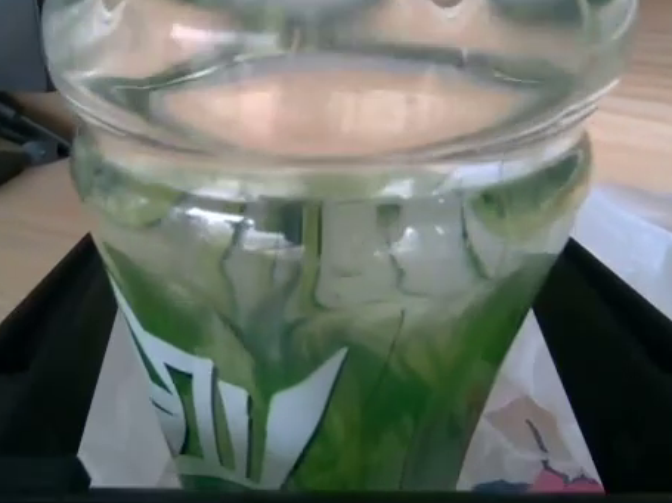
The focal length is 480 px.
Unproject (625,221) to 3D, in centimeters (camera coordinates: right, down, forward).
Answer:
(12.0, -1.2, 21.5)

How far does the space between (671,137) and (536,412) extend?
0.736 feet

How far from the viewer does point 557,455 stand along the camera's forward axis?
0.199 m

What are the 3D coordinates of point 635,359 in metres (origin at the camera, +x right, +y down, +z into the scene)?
(0.048, 0.018, 0.084)

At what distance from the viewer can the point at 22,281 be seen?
28.5 centimetres

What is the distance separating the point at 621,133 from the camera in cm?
33.4

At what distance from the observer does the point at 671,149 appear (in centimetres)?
33.1

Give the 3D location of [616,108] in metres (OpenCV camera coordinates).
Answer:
(0.177, -0.091, 0.326)

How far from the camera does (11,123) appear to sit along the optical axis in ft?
1.437

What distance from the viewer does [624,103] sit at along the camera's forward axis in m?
0.324

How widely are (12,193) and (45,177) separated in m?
0.034

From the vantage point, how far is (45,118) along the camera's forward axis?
44.3 centimetres

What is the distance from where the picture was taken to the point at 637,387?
0.273ft

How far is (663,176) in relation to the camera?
0.341 m
